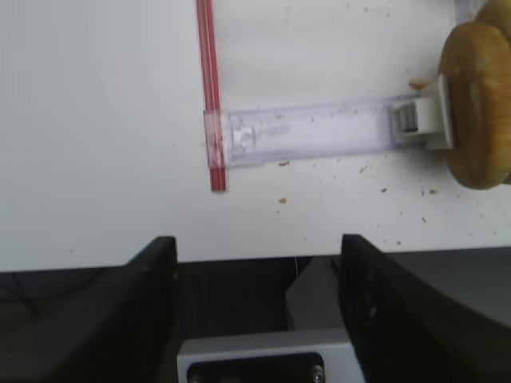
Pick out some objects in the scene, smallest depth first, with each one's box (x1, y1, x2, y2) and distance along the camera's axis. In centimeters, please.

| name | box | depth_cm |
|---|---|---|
| brown round object | [439, 22, 511, 189] | 18.3 |
| red stick | [196, 0, 228, 192] | 26.2 |

